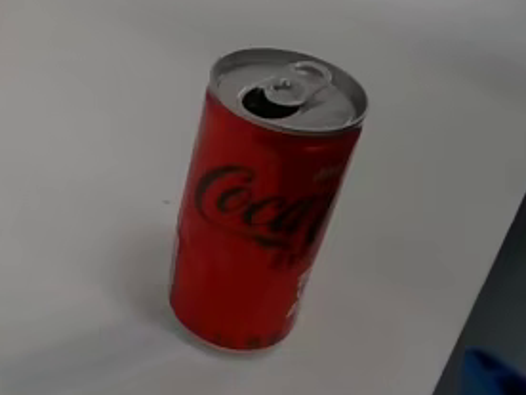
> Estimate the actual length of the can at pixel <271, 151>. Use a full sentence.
The true length of the can at pixel <271, 151>, not its pixel size, is 0.108 m.
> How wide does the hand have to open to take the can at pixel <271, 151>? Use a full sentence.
Width-wise, the can at pixel <271, 151> comes in at 0.048 m.
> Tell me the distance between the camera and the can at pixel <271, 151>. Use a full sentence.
The estimated depth of the can at pixel <271, 151> from the camera is 0.225 m.
